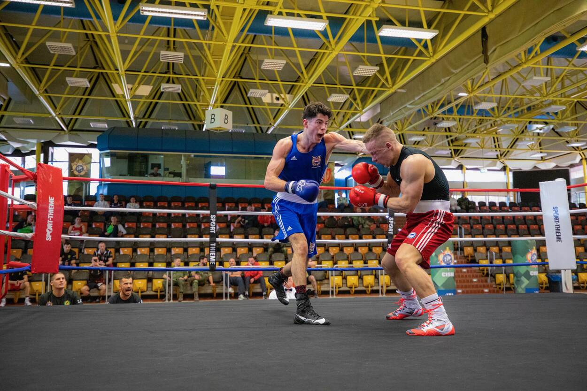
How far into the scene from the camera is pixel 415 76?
37.4 feet

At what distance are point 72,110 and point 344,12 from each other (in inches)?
398

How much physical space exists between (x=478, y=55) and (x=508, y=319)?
24.5 feet

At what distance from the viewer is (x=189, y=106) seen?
16.0 m

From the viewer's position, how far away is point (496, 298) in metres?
3.54

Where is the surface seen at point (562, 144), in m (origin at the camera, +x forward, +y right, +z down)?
(18.94, 11.34, -2.16)

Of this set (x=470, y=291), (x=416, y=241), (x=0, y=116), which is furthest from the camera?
(x=0, y=116)

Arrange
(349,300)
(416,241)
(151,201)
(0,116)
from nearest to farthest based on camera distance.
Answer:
(416,241)
(349,300)
(151,201)
(0,116)

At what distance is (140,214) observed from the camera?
34.8ft

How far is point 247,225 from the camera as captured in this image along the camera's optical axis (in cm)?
977

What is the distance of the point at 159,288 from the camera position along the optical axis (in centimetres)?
788

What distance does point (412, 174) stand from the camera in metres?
2.23

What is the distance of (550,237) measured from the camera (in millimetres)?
3711

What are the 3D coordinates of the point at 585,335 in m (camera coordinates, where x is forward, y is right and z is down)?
(1.90, 1.24, 0.59)

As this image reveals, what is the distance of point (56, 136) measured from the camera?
51.9 ft

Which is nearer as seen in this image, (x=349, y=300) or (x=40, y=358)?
(x=40, y=358)

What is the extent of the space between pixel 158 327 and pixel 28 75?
11140 mm

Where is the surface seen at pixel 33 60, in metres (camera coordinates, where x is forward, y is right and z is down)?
(13.65, -7.90, -4.11)

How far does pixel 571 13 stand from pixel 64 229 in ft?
31.4

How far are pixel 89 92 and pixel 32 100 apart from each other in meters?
1.72

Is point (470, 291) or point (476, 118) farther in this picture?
point (476, 118)

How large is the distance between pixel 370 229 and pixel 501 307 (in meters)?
7.51
